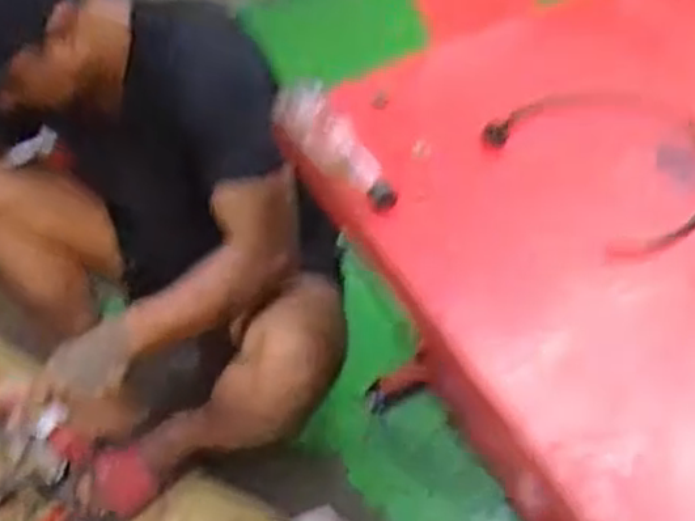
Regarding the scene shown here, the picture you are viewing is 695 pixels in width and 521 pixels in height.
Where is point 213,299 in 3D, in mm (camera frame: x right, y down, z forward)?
(-172, 50, 1257)

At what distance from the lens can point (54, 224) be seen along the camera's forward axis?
1.478m

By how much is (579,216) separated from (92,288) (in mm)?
862

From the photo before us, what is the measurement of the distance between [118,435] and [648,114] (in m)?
0.916

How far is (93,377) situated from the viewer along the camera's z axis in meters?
1.256

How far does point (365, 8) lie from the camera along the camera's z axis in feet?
5.515

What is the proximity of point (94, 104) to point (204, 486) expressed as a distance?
60.4 cm

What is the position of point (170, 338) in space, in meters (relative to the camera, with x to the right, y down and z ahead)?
(-0.228, 0.100, 1.256)

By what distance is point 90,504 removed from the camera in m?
1.456

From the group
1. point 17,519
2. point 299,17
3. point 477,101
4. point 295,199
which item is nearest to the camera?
point 477,101

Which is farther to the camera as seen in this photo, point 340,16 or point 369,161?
point 340,16

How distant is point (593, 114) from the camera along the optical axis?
1.010m

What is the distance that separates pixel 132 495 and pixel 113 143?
547 mm

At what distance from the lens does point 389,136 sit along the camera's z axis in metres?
1.049

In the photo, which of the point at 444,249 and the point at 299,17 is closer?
the point at 444,249

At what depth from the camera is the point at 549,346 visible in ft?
2.668

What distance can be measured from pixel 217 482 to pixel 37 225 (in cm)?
47.5

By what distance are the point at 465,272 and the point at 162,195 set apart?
23.40 inches

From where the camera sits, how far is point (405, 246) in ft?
3.007

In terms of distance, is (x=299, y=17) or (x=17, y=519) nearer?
(x=17, y=519)

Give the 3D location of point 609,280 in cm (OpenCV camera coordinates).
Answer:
(23.0, 1.8, 84.8)

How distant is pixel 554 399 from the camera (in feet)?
2.538

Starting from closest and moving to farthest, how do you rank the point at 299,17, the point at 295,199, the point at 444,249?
the point at 444,249
the point at 295,199
the point at 299,17
